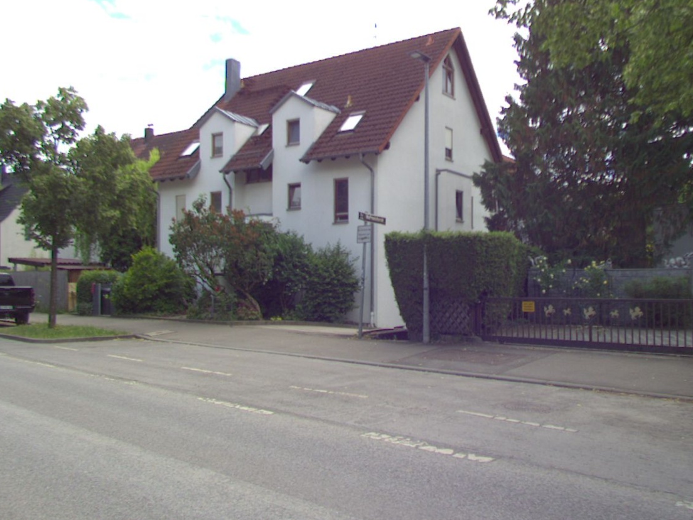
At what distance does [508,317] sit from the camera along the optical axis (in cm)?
1259

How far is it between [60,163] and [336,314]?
9.33m

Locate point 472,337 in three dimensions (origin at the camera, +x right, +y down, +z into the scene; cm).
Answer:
(265, 159, 1297)

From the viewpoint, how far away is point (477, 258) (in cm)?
1272

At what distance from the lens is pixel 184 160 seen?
28.6 metres

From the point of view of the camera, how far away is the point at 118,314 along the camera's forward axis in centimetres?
2465

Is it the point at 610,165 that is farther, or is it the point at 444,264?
the point at 610,165

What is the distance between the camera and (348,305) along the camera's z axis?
2130cm

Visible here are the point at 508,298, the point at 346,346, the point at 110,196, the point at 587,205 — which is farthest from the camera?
the point at 110,196

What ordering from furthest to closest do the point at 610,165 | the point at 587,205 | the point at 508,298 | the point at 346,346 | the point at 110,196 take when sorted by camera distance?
the point at 110,196, the point at 587,205, the point at 610,165, the point at 346,346, the point at 508,298

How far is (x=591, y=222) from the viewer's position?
18.4 metres

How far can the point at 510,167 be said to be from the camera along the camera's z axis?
19693 millimetres

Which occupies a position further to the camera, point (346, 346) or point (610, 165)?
point (610, 165)

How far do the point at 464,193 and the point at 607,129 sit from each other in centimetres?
847

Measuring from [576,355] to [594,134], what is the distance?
8219 mm

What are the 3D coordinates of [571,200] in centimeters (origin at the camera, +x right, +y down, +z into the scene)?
(693, -178, 1887)

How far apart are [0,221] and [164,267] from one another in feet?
121

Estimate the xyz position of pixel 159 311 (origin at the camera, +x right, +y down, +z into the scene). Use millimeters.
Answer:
(-6990, 1892, 24160)

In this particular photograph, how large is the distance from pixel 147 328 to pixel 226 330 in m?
3.42

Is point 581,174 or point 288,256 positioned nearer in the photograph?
point 581,174

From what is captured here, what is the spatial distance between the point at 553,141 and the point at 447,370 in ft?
36.8

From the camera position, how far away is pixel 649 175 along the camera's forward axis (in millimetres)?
17125

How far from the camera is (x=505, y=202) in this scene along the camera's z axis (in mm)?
18773
